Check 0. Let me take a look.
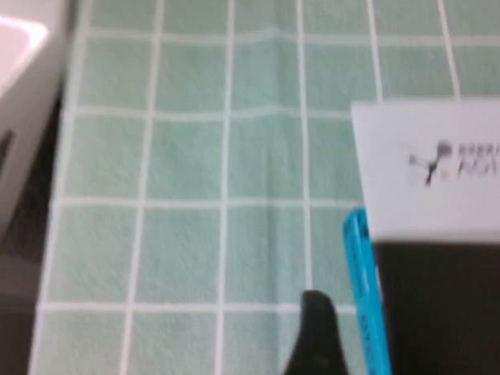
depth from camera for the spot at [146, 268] The spot at [146, 268] has a depth from the camera of 21.0 cm.
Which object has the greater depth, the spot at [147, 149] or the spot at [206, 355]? Comparing the spot at [147, 149] with the spot at [206, 355], the object at greater depth is the spot at [147, 149].
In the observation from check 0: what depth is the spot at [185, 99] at From where the picture was taken, the spot at [185, 99] is about 24.2 cm away.
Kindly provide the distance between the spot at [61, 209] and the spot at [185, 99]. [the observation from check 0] Straight-line distance, the spot at [61, 209] to the spot at [185, 99]: 7.9 cm.
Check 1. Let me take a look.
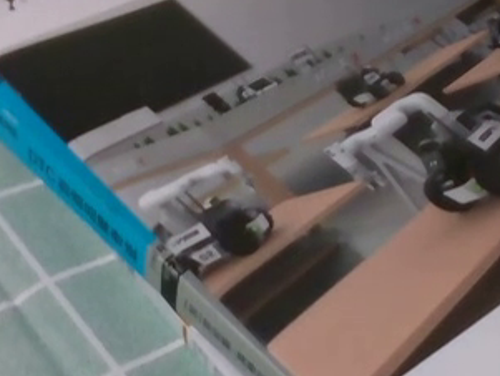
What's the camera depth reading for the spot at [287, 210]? The camera sees the spot at [287, 210] at a depth of 31.2 cm.
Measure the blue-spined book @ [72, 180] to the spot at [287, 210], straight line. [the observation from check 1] Measured in 3D, the distance from the blue-spined book @ [72, 180] to the spot at [287, 210] is 6.9 cm.
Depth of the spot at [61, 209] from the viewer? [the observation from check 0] The spot at [61, 209] is at a depth of 22.1 cm.
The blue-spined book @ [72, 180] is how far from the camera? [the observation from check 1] In camera coordinates, the blue-spined book @ [72, 180] has a depth of 32.5 cm.
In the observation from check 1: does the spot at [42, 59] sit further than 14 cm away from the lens yes
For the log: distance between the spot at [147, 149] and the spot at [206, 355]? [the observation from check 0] Measured point to point, the spot at [147, 149] and the spot at [206, 355] are 9.9 cm apart.
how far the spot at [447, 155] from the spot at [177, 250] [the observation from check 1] Between the spot at [447, 155] and the spot at [177, 250], the distance is 9.7 cm.
